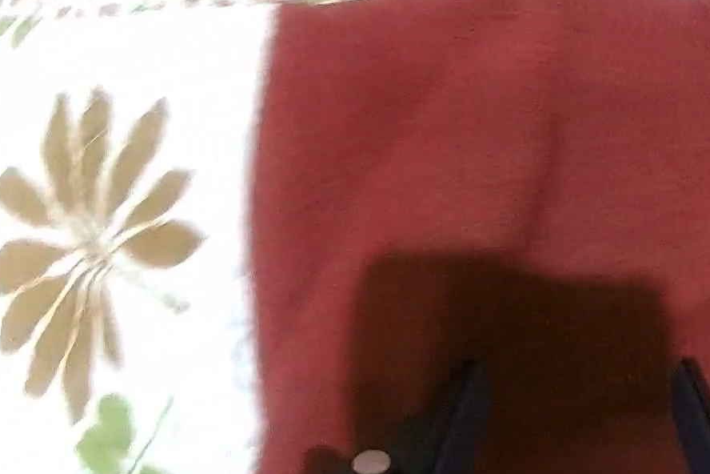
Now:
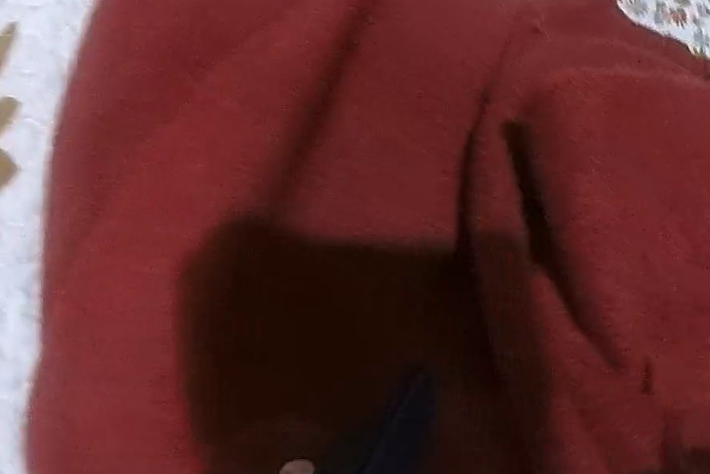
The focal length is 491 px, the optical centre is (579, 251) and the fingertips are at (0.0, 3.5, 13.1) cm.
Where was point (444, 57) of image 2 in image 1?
[650, 67]
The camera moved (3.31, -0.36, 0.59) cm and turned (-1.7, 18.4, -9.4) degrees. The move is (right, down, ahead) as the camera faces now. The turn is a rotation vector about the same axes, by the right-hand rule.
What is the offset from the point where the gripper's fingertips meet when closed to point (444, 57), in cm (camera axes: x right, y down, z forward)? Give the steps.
Match in image 1: (650, 67)
Lens distortion: too large to triangulate
Estimated depth ≈ 17.3 cm
Right of the camera ≈ -5.1 cm
Down from the camera ≈ -7.4 cm
Offset = (right, down, depth) − fingertips = (-5.1, -7.4, 17.3) − (0.0, 3.5, 13.1) = (-5.1, -10.9, 4.2) cm
Would closing now pinch that exact spot? no
